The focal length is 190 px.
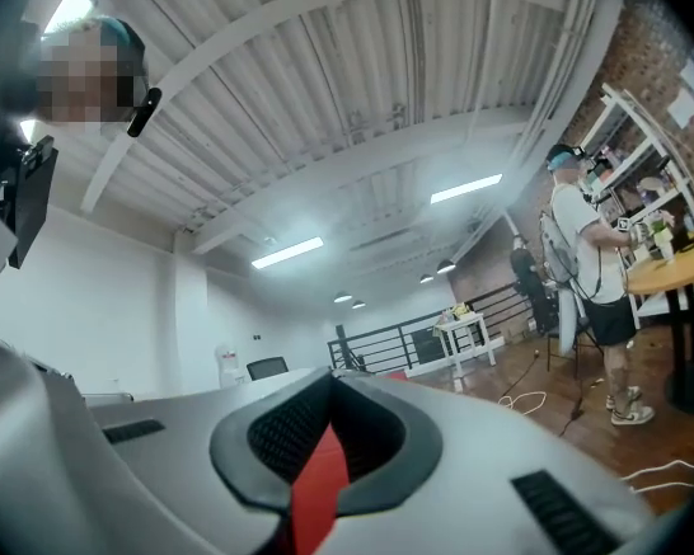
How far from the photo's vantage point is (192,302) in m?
2.19

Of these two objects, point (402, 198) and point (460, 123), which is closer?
point (460, 123)

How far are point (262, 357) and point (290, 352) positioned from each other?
1087 millimetres

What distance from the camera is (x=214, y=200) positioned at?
203.2 cm

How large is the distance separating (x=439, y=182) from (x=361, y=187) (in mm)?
1422

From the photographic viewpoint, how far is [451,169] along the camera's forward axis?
2.66 meters

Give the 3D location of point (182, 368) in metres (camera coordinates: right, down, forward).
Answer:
(-1.972, 1.146, 1.735)

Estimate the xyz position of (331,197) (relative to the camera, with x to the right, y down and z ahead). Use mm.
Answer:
(-225, -1193, 2711)

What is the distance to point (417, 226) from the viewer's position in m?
3.91

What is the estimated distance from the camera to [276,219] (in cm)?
280.6

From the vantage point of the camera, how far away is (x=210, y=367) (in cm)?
221.0

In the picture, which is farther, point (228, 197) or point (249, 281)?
point (249, 281)

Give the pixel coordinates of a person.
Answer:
(585, 269)

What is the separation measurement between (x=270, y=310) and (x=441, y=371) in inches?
148.56

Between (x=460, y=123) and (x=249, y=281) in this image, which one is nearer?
(x=460, y=123)

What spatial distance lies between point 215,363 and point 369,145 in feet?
11.73

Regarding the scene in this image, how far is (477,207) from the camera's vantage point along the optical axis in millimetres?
3741

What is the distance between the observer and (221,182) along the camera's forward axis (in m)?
1.83
